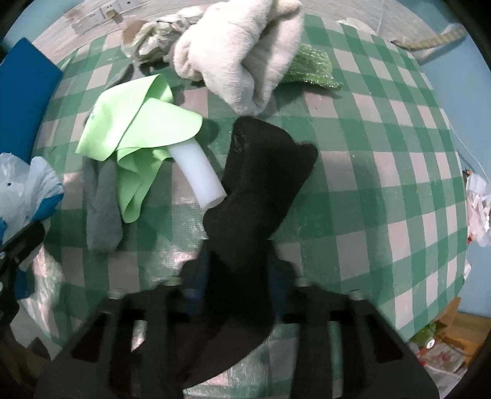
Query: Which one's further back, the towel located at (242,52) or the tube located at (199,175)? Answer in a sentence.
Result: In this photo, of the towel located at (242,52) and the tube located at (199,175), the more distant one is the tube.
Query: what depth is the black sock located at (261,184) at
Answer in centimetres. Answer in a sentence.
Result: The z-distance from the camera to the black sock located at (261,184) is 10.7 centimetres.
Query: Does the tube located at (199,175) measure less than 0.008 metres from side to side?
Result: nope
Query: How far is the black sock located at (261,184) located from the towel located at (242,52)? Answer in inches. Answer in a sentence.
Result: Between the black sock located at (261,184) and the towel located at (242,52), the distance is 3.0 inches.
